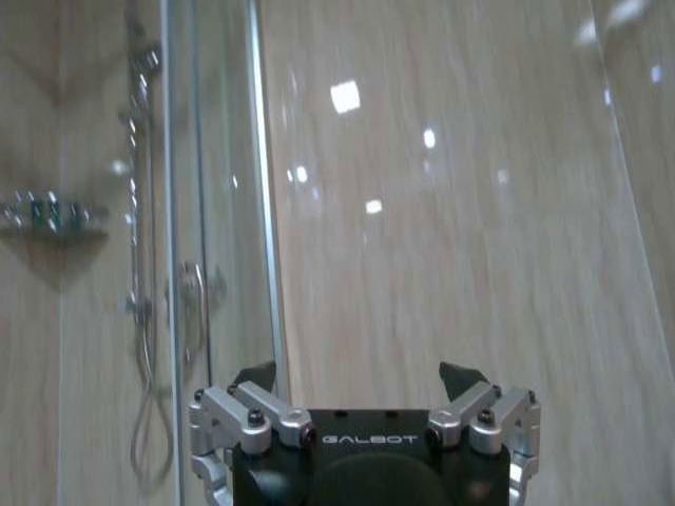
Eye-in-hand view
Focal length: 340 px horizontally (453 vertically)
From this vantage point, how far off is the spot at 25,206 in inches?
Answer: From the look of it, the spot at 25,206 is 45.2 inches from the camera.
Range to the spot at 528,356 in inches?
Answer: From the viewpoint of this photo, the spot at 528,356 is 36.4 inches away.
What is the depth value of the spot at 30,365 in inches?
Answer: Seen from the camera, the spot at 30,365 lies at a depth of 44.1 inches.
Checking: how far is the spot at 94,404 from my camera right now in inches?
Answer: Along the camera's viewing axis, the spot at 94,404 is 44.8 inches out.
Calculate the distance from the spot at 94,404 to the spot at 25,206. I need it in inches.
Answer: The spot at 94,404 and the spot at 25,206 are 21.7 inches apart.
